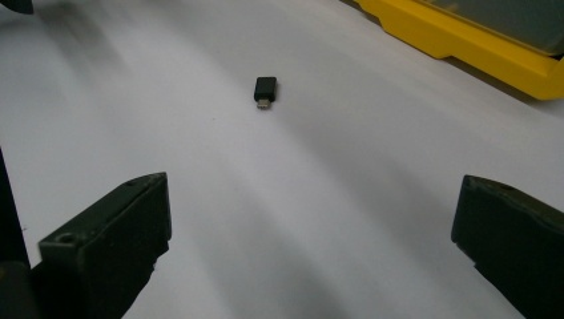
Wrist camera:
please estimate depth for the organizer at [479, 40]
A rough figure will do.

It's 0.18 m away.

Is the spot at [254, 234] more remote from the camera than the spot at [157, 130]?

no

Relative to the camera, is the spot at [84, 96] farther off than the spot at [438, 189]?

yes

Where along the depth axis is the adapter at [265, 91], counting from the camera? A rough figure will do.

0.20 m.

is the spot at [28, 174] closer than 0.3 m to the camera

yes

